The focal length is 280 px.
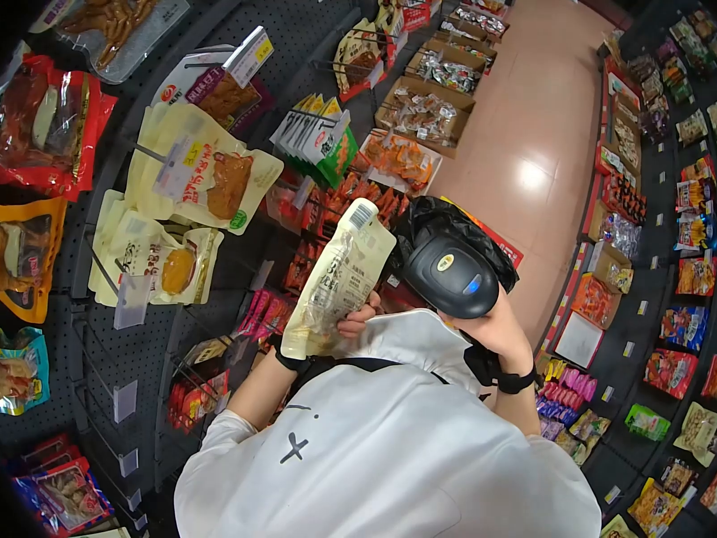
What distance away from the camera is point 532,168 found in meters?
1.293

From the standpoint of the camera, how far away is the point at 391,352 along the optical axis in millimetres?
404

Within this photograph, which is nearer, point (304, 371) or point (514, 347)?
point (514, 347)

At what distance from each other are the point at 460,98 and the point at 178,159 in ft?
4.398

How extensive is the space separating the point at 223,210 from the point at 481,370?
1.411ft

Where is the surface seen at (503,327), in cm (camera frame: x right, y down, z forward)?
(15.2, 6.2, 25.8)

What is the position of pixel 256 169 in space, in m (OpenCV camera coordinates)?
(-0.161, -0.155, 0.391)

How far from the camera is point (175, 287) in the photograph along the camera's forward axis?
365 mm

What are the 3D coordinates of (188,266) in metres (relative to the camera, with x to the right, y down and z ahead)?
(-0.271, -0.005, 0.379)

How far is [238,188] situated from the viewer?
0.376 m

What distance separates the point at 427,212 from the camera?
0.702m

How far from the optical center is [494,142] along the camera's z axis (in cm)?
133.5

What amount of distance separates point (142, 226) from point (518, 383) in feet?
1.695

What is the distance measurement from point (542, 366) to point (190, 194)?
1.411 m

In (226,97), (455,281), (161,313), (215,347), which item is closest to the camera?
(455,281)

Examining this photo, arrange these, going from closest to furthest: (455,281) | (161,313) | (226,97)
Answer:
1. (455,281)
2. (226,97)
3. (161,313)

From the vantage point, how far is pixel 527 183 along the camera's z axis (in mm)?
1283

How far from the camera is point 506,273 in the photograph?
0.642m

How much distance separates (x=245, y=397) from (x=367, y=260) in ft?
0.926

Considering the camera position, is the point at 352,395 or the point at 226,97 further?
the point at 226,97

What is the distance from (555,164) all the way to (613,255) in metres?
0.650

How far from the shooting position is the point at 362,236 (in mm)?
381
